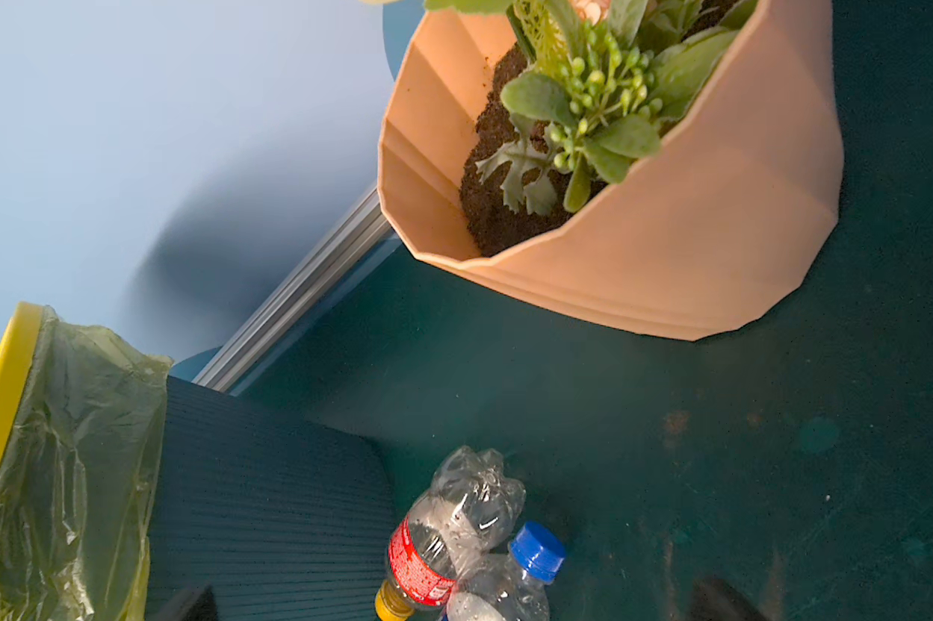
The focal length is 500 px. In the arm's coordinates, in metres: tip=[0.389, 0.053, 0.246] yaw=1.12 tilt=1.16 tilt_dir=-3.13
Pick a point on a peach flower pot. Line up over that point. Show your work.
Peach flower pot: pixel (692, 244)
Going straight down, the gripper lands at: (785, 606)
Gap right in the picture: about 0.035 m, after correcting for the viewing angle (in raw pixels, the point is left of the landing spot)
Gap up in the picture: about 0.114 m
Picture right, in the arm's axes = (cos(yaw), sin(yaw)) = (cos(1.12), sin(1.12)) = (0.436, 0.900)
Picture up, in the arm's axes = (-sin(yaw), cos(yaw)) = (-0.900, 0.436)
Move = gap right * picture right + gap up * picture up = 0.035 * (0.436, 0.900) + 0.114 * (-0.900, 0.436) = (-0.087, 0.081) m
New position = tip + move = (0.389, 0.053) + (-0.087, 0.081) = (0.302, 0.134) m
Length of the move = sqrt((-0.087)^2 + 0.081^2) = 0.119 m
Already lined up (within 0.02 m)? 0.119 >= 0.02, so no
